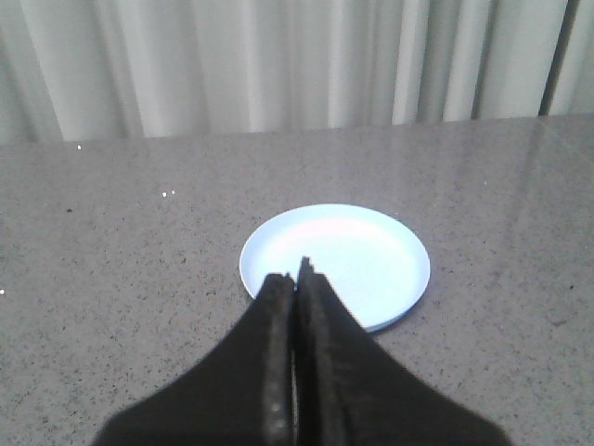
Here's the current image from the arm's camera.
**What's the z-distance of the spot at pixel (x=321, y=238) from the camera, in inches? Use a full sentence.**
The spot at pixel (x=321, y=238) lies at roughly 19.9 inches from the camera.

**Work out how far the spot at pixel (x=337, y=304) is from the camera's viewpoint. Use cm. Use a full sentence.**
Looking through the camera, the spot at pixel (x=337, y=304) is about 10.1 centimeters away.

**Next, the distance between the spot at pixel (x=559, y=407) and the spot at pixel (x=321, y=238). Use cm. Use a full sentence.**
Taking depth into account, the spot at pixel (x=559, y=407) and the spot at pixel (x=321, y=238) are 26.1 centimeters apart.

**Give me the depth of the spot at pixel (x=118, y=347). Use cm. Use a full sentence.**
Relative to the camera, the spot at pixel (x=118, y=347) sits at a depth of 39.1 centimeters.

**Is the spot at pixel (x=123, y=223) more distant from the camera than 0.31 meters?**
Yes

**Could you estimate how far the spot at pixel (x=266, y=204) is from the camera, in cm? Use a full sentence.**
Seen from the camera, the spot at pixel (x=266, y=204) lies at a depth of 56.7 centimeters.

